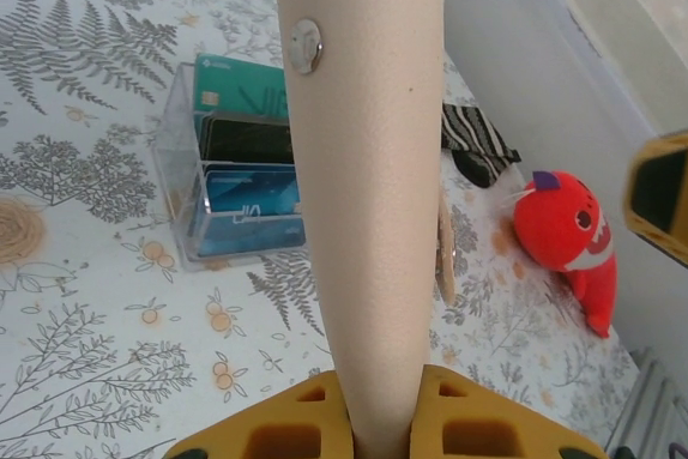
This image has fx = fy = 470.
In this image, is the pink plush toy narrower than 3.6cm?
Nope.
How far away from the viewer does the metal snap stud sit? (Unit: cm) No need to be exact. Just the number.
6
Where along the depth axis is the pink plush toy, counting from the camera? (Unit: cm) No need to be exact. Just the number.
54
